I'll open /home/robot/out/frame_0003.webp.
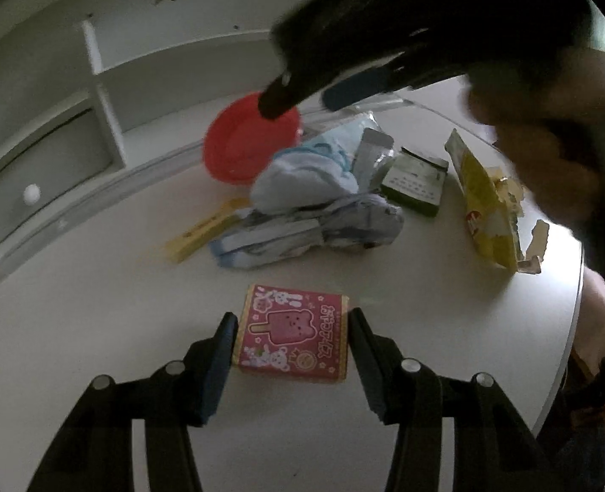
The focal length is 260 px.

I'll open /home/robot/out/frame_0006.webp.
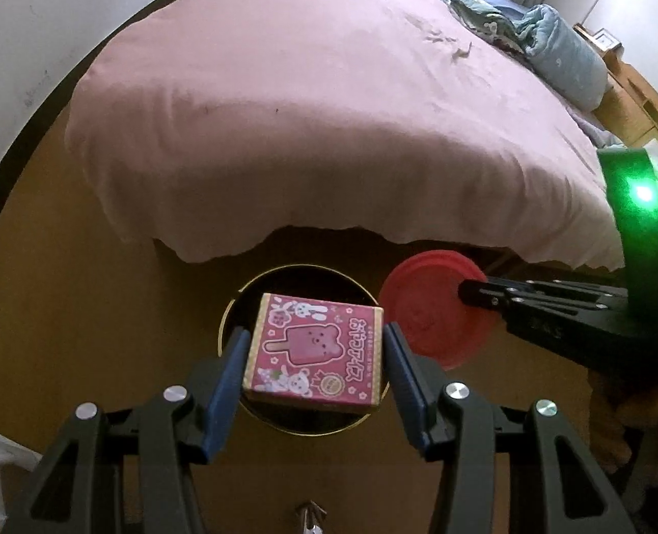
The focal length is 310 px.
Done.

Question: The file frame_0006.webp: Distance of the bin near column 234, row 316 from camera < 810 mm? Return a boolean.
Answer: True

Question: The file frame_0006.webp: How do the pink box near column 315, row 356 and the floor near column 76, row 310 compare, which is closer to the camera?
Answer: pink box

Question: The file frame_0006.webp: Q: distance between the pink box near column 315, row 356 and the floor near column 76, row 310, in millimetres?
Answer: 673

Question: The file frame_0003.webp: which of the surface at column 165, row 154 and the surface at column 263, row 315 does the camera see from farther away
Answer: surface at column 165, row 154

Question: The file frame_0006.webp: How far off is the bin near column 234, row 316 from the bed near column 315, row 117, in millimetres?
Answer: 270

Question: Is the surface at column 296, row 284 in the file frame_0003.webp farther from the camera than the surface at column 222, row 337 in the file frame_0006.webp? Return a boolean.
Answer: False

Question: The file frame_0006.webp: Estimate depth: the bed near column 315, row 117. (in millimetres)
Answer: 336

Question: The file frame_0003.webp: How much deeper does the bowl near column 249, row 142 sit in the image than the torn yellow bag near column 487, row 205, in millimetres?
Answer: 35

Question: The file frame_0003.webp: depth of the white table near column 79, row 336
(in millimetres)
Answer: 122

